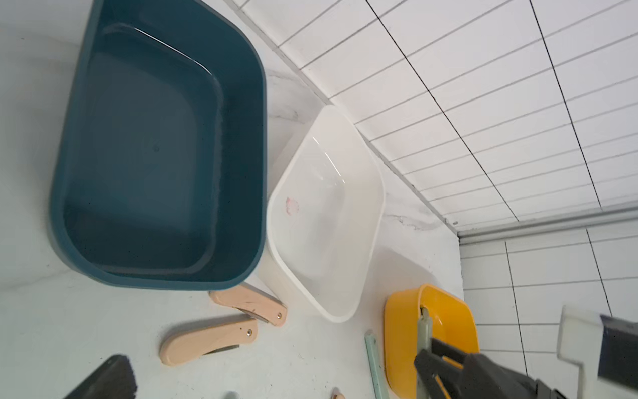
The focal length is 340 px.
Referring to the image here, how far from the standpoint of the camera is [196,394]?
294 millimetres

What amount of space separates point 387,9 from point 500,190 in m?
0.51

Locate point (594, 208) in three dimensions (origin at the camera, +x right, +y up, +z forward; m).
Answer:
(0.616, -0.015, 0.826)

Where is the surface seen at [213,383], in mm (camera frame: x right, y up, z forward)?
(-97, -155, 308)

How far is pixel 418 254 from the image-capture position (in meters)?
0.72

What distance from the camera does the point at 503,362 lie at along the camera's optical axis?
837 mm

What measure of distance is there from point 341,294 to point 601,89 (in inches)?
19.72

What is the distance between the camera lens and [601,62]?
0.51 metres

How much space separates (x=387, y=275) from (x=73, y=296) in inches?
18.65

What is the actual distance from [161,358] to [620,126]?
2.484ft

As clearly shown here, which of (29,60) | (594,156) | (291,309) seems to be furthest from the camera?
(594,156)

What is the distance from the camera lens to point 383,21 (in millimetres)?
473

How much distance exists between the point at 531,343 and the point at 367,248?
1.962 feet

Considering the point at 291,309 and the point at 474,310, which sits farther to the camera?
the point at 474,310

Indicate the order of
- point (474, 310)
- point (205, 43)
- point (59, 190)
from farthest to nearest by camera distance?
1. point (474, 310)
2. point (205, 43)
3. point (59, 190)

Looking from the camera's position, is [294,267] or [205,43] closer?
[205,43]

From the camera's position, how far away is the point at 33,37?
24.0 cm

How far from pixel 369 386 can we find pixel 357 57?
1.478 ft

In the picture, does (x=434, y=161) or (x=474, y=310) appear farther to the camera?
(x=474, y=310)

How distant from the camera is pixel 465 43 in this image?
1.627ft

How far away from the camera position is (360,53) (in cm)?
52.0

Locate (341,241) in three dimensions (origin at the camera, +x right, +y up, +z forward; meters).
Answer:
(0.029, -0.055, 0.487)

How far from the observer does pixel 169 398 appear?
0.902ft
